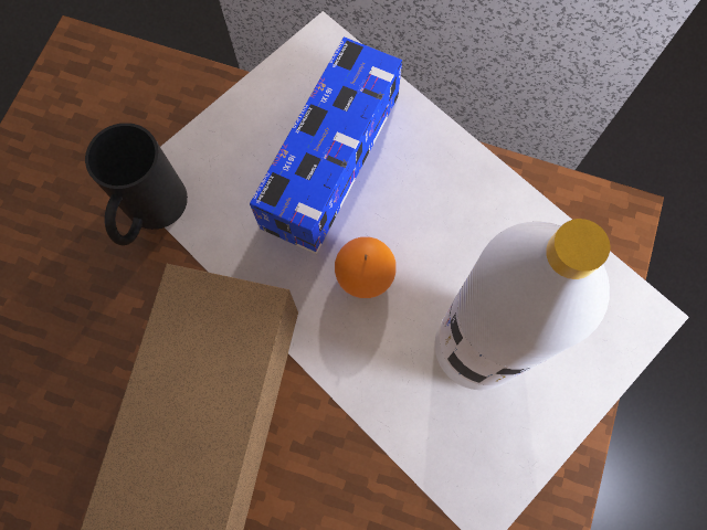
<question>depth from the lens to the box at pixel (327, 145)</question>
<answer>62.9 centimetres</answer>
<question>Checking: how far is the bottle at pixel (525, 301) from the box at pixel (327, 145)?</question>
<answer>31.2 centimetres</answer>
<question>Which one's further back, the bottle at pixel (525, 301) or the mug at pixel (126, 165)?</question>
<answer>the mug</answer>
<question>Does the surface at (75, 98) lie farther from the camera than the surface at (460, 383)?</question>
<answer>yes</answer>
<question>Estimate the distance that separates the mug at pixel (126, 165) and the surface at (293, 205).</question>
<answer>19.0 centimetres</answer>
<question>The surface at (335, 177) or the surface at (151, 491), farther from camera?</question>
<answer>the surface at (335, 177)</answer>
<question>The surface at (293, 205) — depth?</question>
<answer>61.0 centimetres</answer>
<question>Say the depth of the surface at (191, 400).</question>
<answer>53.5 centimetres</answer>
